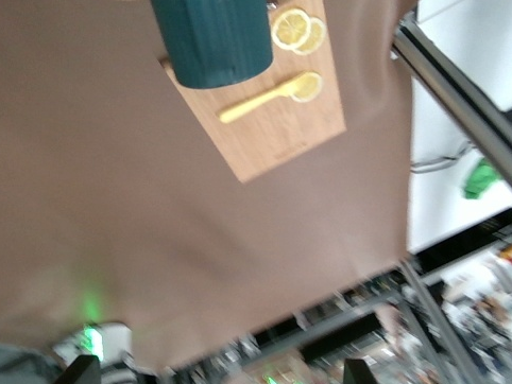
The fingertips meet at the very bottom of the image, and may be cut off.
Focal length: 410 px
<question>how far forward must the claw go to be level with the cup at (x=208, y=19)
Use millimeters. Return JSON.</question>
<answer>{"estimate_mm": 94}</answer>
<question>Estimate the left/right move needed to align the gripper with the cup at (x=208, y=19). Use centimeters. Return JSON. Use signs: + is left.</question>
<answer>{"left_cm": 1.4}</answer>
